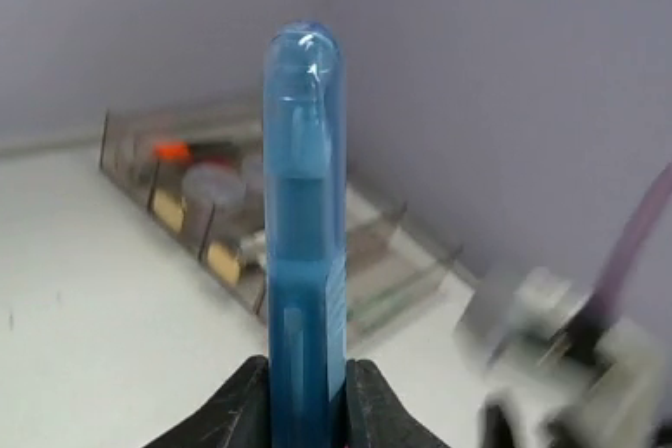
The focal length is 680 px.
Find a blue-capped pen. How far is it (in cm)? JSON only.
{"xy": [303, 70], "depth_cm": 10.5}
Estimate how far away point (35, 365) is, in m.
0.487
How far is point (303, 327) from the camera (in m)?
0.118
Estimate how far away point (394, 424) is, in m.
0.101
